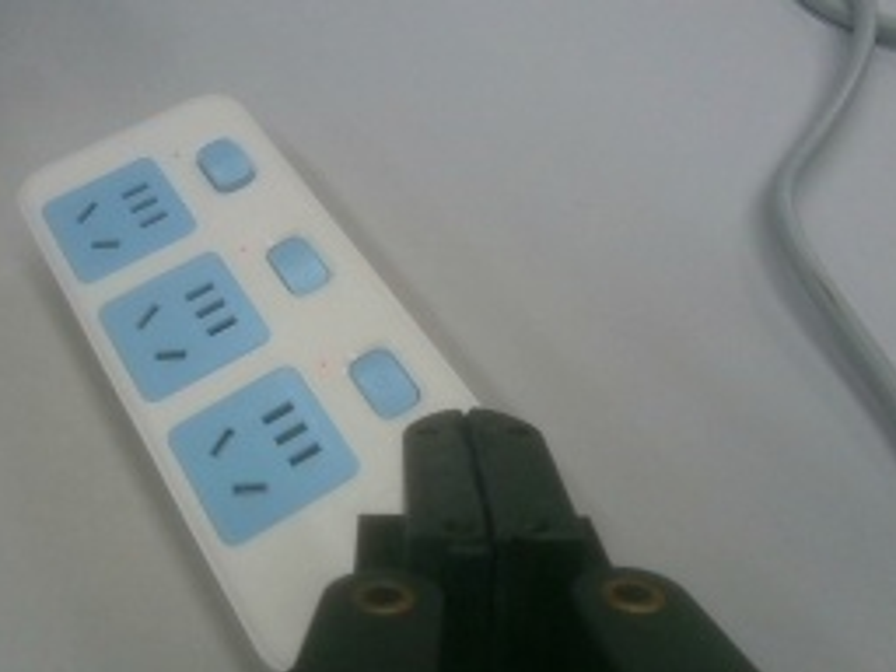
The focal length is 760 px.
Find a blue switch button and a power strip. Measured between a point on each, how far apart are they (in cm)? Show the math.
Blue switch button: pixel (379, 376), depth ≈ 18.1 cm
Power strip: pixel (271, 362), depth ≈ 18.4 cm
Gap across the image ≈ 2.6 cm
Depth gap = 18.4 - 18.1 = 0.3 cm
Total distance = √(gap across the image² + depth gap²) = √(2.6² + 0.3²) = 2.6 cm
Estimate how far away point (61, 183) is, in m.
0.21
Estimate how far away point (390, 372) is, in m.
0.18
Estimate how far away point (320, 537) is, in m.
0.16
